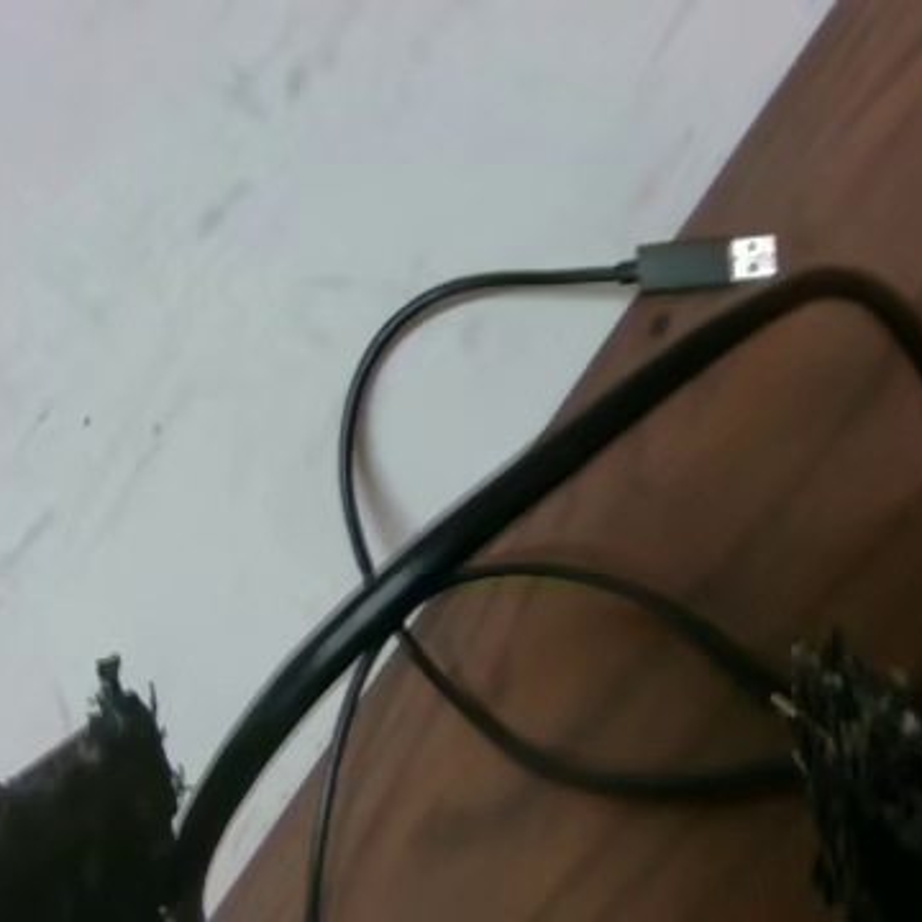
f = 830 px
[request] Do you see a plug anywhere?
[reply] Yes.
